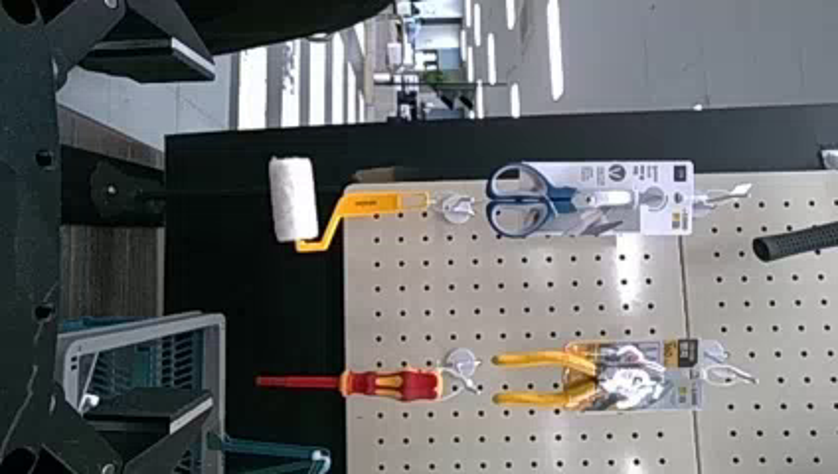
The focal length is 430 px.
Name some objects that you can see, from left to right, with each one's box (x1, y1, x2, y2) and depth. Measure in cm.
1. red screwdriver: [255, 369, 443, 403]; 41.4 cm
2. yellow paint roller: [269, 158, 431, 253]; 41.6 cm
3. beige pegboard: [344, 205, 696, 472]; 50.3 cm
4. metal pegboard hook: [431, 192, 476, 225]; 50.7 cm
5. metal pegboard hook: [439, 348, 482, 401]; 48.8 cm
6. blue scissors: [486, 164, 632, 239]; 51.2 cm
7. yellow pliers: [492, 352, 597, 409]; 40.6 cm
8. beige pegboard: [684, 172, 838, 472]; 48.1 cm
9. metal pegboard hook: [694, 184, 753, 217]; 44.3 cm
10. metal pegboard hook: [700, 342, 759, 387]; 47.8 cm
11. black tube: [753, 221, 838, 263]; 43.9 cm

